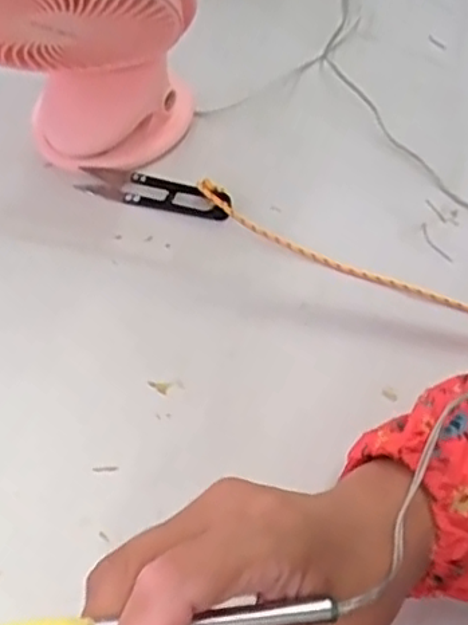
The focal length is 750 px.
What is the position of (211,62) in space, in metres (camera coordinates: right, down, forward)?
(-0.019, -0.199, 0.618)

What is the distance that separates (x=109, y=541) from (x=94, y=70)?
289 mm

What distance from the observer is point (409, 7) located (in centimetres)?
62.1

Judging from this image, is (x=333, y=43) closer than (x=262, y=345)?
No

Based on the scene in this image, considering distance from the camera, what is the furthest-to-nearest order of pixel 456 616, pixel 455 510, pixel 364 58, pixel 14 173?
1. pixel 364 58
2. pixel 14 173
3. pixel 456 616
4. pixel 455 510

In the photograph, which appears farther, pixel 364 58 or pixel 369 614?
pixel 364 58

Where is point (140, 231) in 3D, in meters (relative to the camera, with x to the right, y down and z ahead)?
(-0.058, -0.049, 0.464)

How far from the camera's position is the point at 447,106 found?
0.546 metres

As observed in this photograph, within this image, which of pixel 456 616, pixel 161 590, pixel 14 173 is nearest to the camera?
pixel 161 590

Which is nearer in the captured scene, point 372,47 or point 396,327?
point 396,327

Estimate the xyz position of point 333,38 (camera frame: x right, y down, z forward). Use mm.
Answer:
(76, -210, 598)

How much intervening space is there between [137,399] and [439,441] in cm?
17.0

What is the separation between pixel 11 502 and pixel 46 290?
129mm

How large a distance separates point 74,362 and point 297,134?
9.58 inches

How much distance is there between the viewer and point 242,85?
24.34 inches

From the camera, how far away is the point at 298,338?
1.445 ft

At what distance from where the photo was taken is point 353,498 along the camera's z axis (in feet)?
0.955

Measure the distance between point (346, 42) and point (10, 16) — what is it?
285mm

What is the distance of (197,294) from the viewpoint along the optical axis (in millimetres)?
447

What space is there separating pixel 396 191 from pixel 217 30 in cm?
21.5

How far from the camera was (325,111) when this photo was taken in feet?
1.799

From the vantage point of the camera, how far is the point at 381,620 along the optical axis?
25.1 centimetres

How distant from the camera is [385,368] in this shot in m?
0.433
